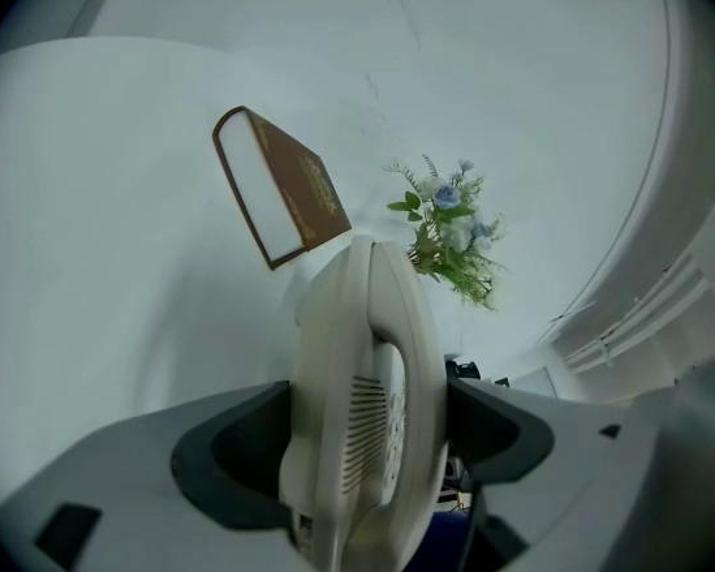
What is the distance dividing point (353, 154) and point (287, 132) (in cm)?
14.3

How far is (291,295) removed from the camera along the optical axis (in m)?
0.208

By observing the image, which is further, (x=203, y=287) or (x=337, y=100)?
(x=337, y=100)

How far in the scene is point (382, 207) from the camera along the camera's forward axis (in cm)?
47.6

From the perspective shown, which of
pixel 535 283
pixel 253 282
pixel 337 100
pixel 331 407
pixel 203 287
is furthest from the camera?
pixel 535 283

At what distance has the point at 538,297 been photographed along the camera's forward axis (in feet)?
3.110

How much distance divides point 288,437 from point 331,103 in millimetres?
465

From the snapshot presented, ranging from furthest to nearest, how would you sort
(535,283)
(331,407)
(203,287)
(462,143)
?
(535,283), (462,143), (203,287), (331,407)

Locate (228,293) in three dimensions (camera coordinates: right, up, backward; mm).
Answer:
(-97, -6, -134)

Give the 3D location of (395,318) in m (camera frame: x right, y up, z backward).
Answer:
(0.016, -0.014, -0.081)

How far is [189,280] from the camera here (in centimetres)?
10.7

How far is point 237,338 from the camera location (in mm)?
130

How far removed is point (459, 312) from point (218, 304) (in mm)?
1031

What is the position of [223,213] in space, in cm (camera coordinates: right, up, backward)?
(-11.7, 6.3, -14.8)

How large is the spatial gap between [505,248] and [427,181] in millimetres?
551

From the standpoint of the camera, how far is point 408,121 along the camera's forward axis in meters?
0.319

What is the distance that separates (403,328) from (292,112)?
434mm

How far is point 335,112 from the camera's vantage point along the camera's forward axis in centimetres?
30.3

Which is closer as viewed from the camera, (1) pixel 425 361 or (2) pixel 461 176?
(1) pixel 425 361

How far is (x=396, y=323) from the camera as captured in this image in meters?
0.080

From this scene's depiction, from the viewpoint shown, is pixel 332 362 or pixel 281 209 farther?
pixel 281 209

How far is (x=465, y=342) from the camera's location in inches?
51.51

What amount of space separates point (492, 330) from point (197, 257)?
1.586 metres
